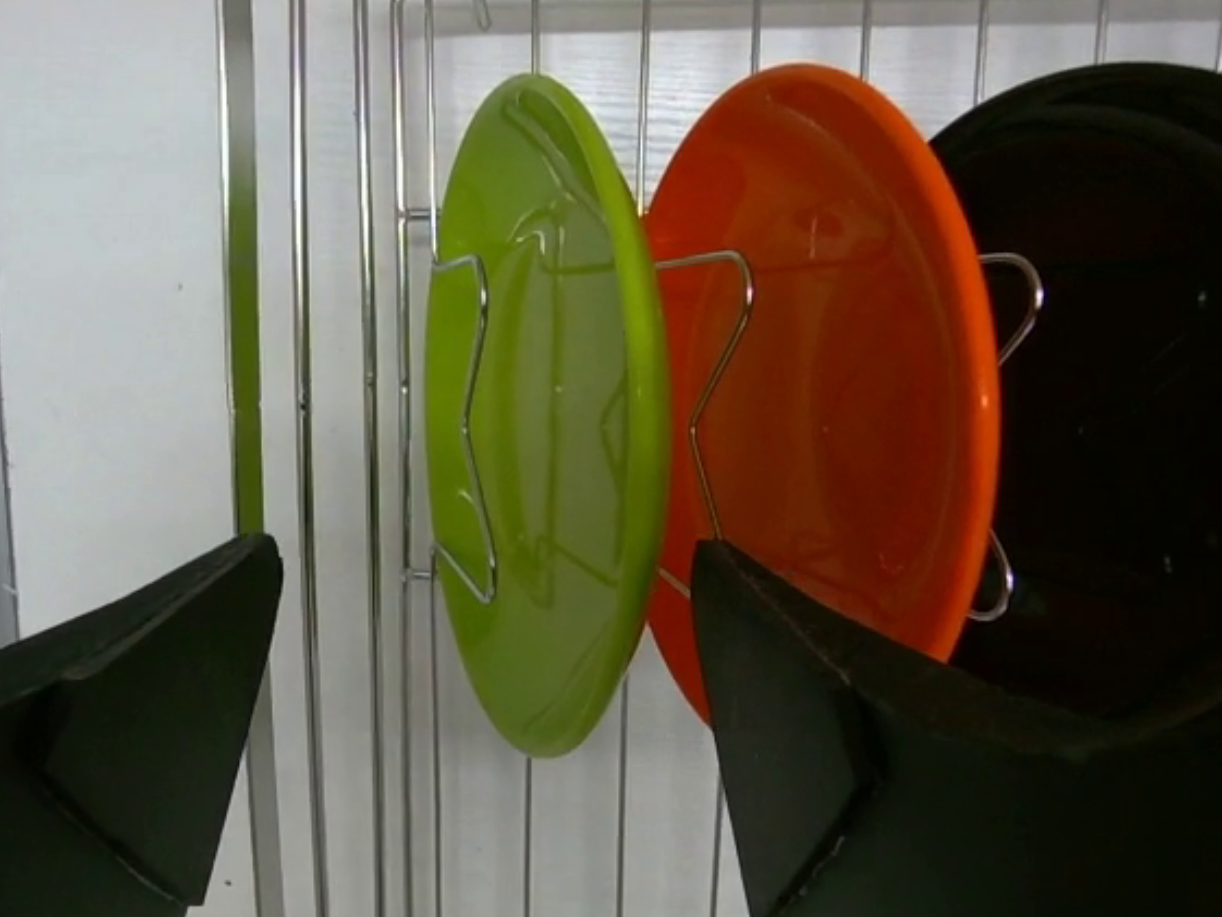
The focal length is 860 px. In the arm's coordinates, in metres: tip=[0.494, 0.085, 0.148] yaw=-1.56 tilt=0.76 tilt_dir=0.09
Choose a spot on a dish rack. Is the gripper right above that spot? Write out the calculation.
Dish rack: pixel (630, 898)
Where the gripper would land: (503, 511)
Error right in the image ≈ 0.036 m
Error up in the image ≈ -0.157 m
Image right, in the arm's axes = (cos(yaw), sin(yaw)) = (cos(-1.56), sin(-1.56)) = (0.011, -1.000)
Image up, in the arm's axes = (-sin(yaw), cos(yaw)) = (1.000, 0.011)
Move = error right × image right + error up × image up = 0.036 × (0.011, -1.000) + (-0.157) × (1.000, 0.011) = (-0.157, -0.038) m
New position = tip + move = (0.494, 0.085) + (-0.157, -0.038) = (0.337, 0.047) m
Length of the move = √((-0.157)² + (-0.038)²) = 0.162 m
Lined up (within 0.02 m)? 0.162 ≥ 0.02, so no
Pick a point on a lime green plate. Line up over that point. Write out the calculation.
Lime green plate: pixel (543, 312)
Where the gripper would land: (503, 511)
Error right in the image ≈ 0.009 m
Error up in the image ≈ 0.044 m
Image right, in the arm's axes = (cos(yaw), sin(yaw)) = (cos(-1.56), sin(-1.56)) = (0.011, -1.000)
Image up, in the arm's axes = (-sin(yaw), cos(yaw)) = (1.000, 0.011)
Move = error right × image right + error up × image up = 0.009 × (0.011, -1.000) + 0.044 × (1.000, 0.011) = (0.044, -0.009) m
New position = tip + move = (0.494, 0.085) + (0.044, -0.009) = (0.538, 0.076) m
Length of the move = √(0.044² + (-0.009)²) = 0.045 m
Lined up already (within 0.02 m)? 0.045 ≥ 0.02, so no
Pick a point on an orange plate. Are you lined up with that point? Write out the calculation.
Orange plate: pixel (848, 425)
Where the gripper would land: (503, 511)
Error right in the image ≈ 0.068 m
Error up in the image ≈ 0.022 m
Image right, in the arm's axes = (cos(yaw), sin(yaw)) = (cos(-1.56), sin(-1.56)) = (0.011, -1.000)
Image up, in the arm's axes = (-sin(yaw), cos(yaw)) = (1.000, 0.011)
Move = error right × image right + error up × image up = 0.068 × (0.011, -1.000) + 0.022 × (1.000, 0.011) = (0.023, -0.068) m
New position = tip + move = (0.494, 0.085) + (0.023, -0.068) = (0.517, 0.017) m
Length of the move = √(0.023² + (-0.068)²) = 0.072 m
Lined up (within 0.02 m)? 0.072 ≥ 0.02, so no
